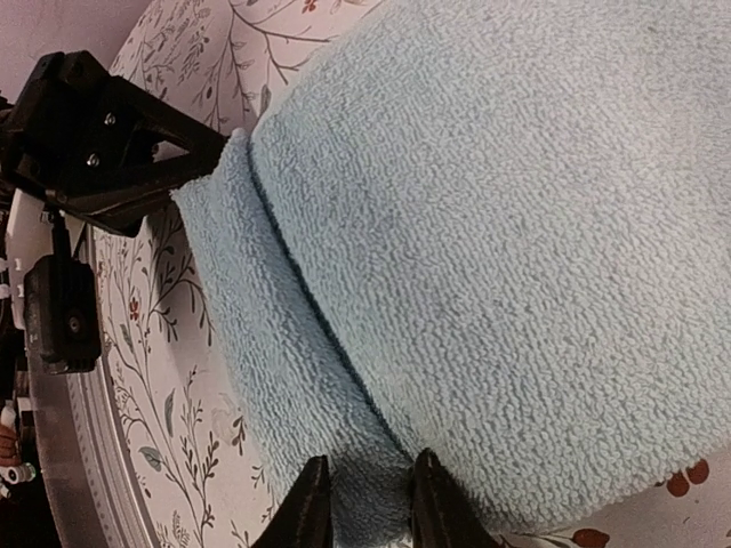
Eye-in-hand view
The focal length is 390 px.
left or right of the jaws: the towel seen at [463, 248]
To center on the towel seen at [463, 248], the arm must translate right.
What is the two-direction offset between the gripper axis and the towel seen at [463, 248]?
The alignment correction needed for the towel seen at [463, 248] in the gripper frame is 0.023 metres right and 0.052 metres up.
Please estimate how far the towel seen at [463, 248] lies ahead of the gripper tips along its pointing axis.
Along where the gripper points, the separation between its tips and the towel seen at [463, 248] is 0.026 metres.
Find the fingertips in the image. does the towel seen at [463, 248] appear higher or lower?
The towel seen at [463, 248] is higher in the image.
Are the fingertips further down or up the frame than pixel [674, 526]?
The fingertips are further up in the frame.
